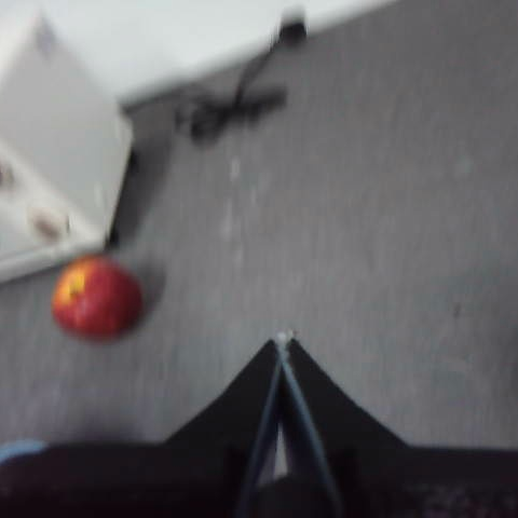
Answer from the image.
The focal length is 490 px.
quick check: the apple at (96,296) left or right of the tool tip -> It's left for the apple at (96,296).
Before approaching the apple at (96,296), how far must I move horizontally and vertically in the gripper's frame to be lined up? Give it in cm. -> Move the gripper 16.0 centimeters to the left and 11.1 centimeters down.
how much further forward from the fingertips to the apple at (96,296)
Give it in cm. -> Looks like 26.5 centimeters.
